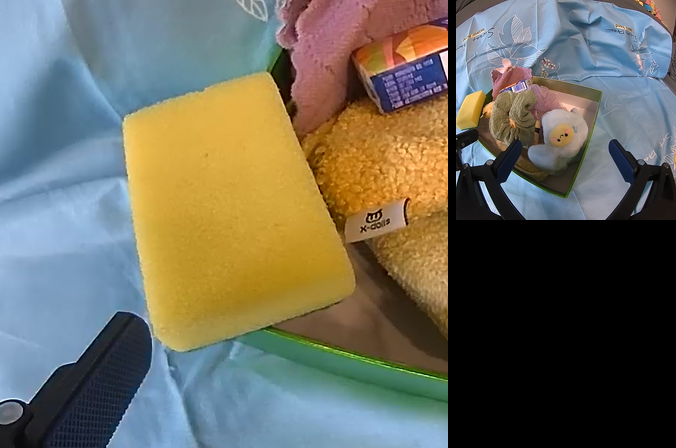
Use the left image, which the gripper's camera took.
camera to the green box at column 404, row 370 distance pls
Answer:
0.131 m
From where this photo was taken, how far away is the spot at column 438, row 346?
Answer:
0.190 m
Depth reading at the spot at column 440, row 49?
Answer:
0.172 m
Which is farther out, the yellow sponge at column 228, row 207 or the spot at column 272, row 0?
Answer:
the spot at column 272, row 0
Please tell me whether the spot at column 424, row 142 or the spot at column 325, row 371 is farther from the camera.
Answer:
the spot at column 325, row 371
